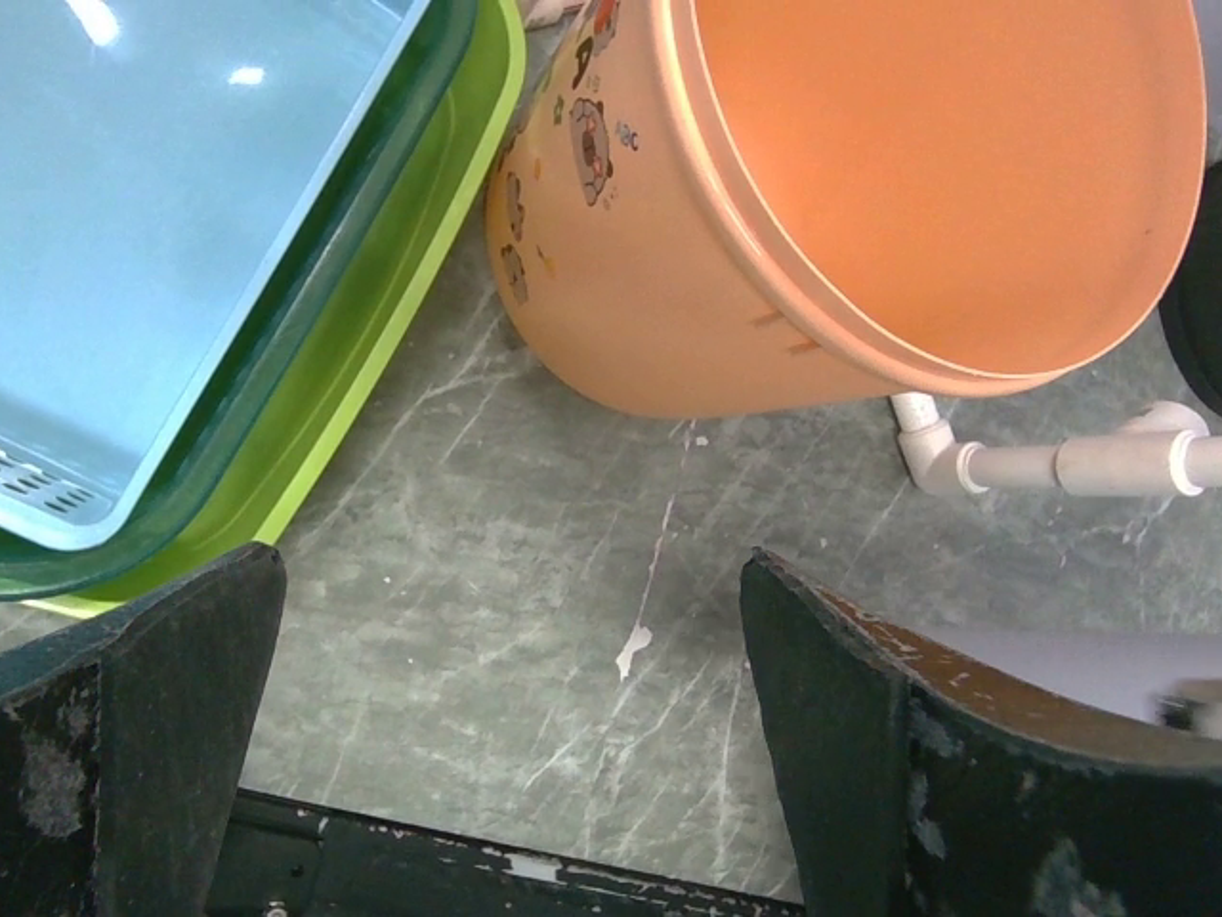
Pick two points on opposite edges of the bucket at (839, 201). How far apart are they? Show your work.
Physical span ≈ 29.9 cm
Edge pixels: (485, 208), (1194, 208)
Span in pixels = 1194 − 485 = 709 px
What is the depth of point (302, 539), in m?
0.422
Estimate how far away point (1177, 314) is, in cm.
67.5
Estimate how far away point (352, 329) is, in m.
0.376
